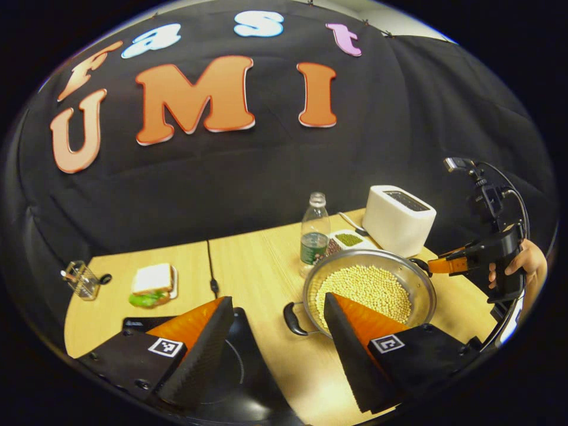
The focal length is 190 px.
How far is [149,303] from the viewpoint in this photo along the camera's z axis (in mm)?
300

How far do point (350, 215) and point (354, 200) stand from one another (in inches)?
4.09

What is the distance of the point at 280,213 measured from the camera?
0.687m

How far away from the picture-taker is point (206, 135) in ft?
1.436

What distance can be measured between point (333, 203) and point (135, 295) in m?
0.768

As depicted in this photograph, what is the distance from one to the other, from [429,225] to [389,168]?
46.5 centimetres

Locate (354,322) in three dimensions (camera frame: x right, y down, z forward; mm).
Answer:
(45, 77, 94)

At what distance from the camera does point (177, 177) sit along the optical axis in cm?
46.3

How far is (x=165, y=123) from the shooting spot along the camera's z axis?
0.374 m

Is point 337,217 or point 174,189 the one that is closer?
point 174,189

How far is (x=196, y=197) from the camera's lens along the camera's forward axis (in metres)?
0.518

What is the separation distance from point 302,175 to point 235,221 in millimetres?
288

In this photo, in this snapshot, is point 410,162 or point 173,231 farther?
point 410,162

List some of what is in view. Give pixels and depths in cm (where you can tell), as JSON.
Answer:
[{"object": "table", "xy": [260, 261], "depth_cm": 51.2}, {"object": "pot", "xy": [368, 290], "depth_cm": 36.0}, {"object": "induction cooktop", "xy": [242, 378]}]

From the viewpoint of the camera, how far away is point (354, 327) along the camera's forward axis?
8.8 centimetres

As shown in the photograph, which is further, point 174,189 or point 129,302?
point 174,189

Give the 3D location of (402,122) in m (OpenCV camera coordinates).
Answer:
(0.560, -0.475, 0.664)

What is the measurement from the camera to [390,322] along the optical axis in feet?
0.276
